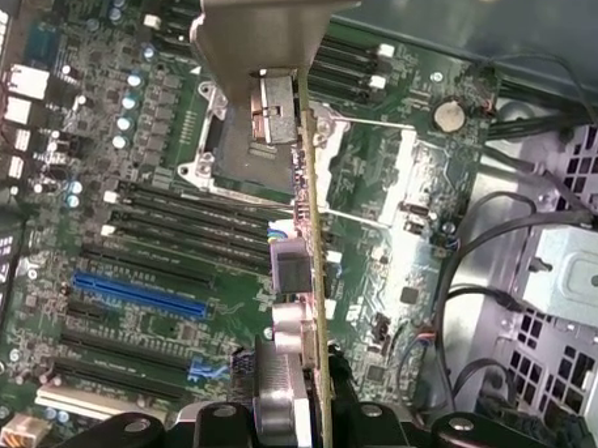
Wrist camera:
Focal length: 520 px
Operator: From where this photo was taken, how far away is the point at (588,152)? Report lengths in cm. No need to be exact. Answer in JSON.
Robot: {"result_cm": 35}
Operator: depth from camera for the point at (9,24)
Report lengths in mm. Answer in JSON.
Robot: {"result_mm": 288}
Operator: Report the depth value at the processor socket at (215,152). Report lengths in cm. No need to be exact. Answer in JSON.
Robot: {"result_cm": 34}
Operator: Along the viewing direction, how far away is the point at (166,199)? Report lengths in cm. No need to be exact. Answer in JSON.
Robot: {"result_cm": 34}
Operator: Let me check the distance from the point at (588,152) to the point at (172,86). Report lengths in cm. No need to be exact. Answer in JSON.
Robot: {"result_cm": 27}
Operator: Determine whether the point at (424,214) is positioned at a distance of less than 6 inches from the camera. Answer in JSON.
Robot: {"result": false}
